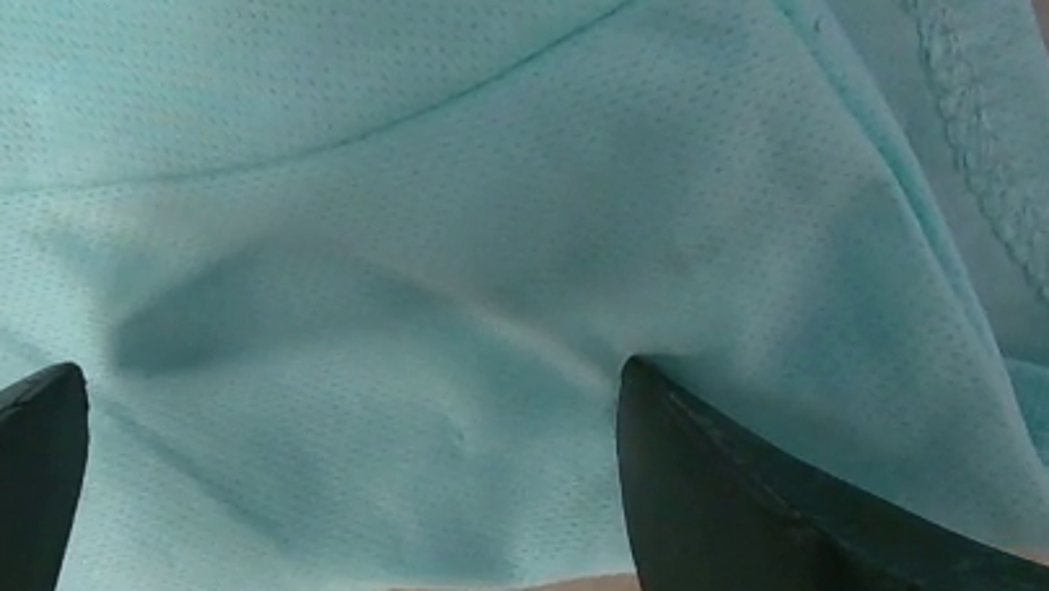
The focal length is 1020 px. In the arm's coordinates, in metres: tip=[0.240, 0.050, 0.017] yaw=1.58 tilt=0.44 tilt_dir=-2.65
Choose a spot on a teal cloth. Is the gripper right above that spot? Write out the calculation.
Teal cloth: pixel (343, 47)
Spot straight below the gripper: (349, 387)
Error right in the image ≈ -0.001 m
Error up in the image ≈ 0.050 m
Image right, in the arm's axes = (cos(yaw), sin(yaw)) = (cos(1.58), sin(1.58)) = (-0.009, 1.000)
Image up, in the arm's axes = (-sin(yaw), cos(yaw)) = (-1.000, -0.009)
Move = error right · image right + error up · image up = -0.001 · (-0.009, 1.000) + 0.050 · (-1.000, -0.009) = (-0.050, -0.001) m
Target = tip + move = (0.240, 0.050) + (-0.050, -0.001) = (0.190, 0.049) m
Distance to move = √((-0.050)² + (-0.001)²) = 0.050 m
Lined up (within 0.02 m)? 0.050 ≥ 0.02, so no
